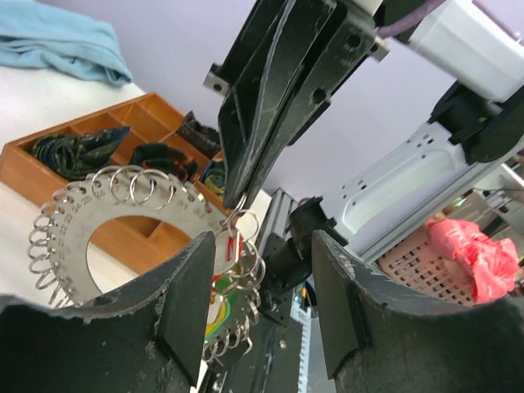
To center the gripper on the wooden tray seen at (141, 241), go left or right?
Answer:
left
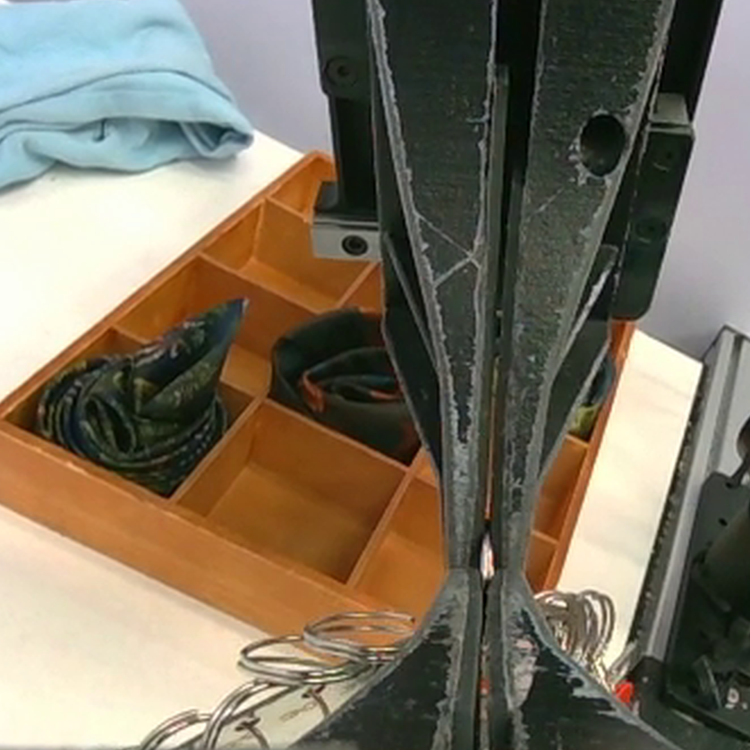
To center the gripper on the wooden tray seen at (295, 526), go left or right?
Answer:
left
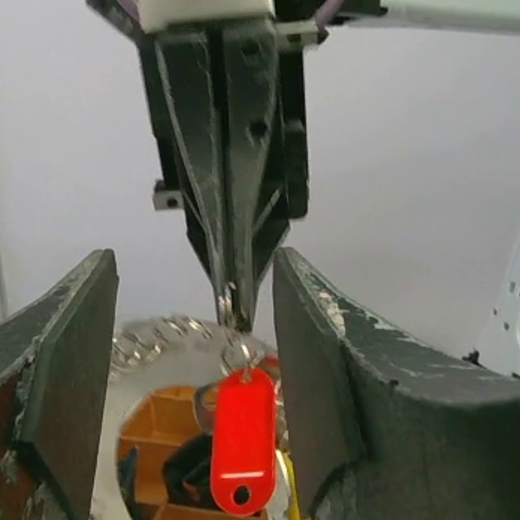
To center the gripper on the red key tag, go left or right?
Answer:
right
